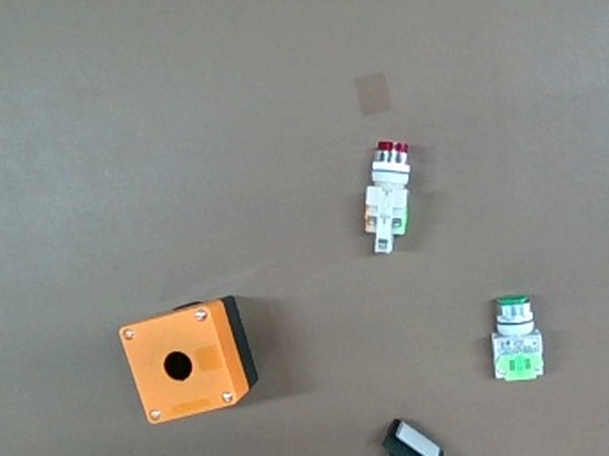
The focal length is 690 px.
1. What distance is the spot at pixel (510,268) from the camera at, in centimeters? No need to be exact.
53 centimeters
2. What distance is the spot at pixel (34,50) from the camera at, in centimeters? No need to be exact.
60 centimeters
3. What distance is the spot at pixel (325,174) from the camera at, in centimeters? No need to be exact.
56 centimeters
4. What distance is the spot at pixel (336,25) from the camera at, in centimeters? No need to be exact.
55 centimeters
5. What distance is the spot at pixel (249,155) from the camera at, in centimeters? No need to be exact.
57 centimeters
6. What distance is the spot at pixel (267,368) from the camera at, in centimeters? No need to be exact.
57 centimeters
